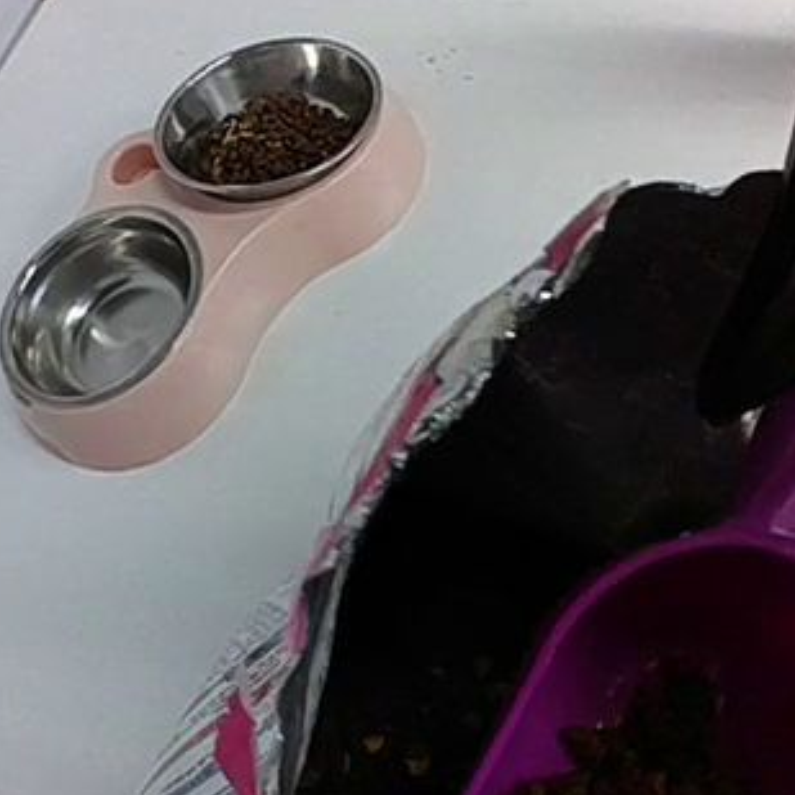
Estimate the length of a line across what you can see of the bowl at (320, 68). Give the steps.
Actual size ~ 13.9 cm
Edges: (155, 147), (380, 91)
Size in pixels = sqrt((380 - 155)**2 + (147 - 91)**2) = 232 px
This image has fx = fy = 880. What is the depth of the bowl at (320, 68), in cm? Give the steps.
Distance from the camera = focal length * actual size / size in pixels = 880 * 13.9 / 232 = 52.7 cm
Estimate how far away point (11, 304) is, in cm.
49.1
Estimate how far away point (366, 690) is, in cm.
28.6
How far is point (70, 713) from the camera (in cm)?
43.4
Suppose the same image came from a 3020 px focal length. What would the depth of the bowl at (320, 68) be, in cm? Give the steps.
Distance from the camera = focal length * actual size / size in pixels = 3020 * 13.9 / 232 = 180.9 cm
